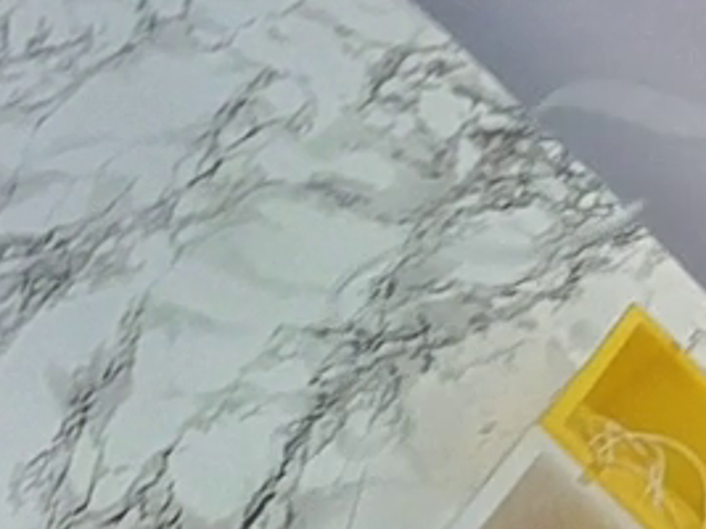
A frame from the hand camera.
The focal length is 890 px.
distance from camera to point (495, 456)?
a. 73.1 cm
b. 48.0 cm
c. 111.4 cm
b
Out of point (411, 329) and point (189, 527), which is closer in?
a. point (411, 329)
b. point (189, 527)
b
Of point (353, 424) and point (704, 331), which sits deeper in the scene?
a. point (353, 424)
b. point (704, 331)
b
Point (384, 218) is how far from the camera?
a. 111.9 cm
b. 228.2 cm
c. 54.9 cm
c
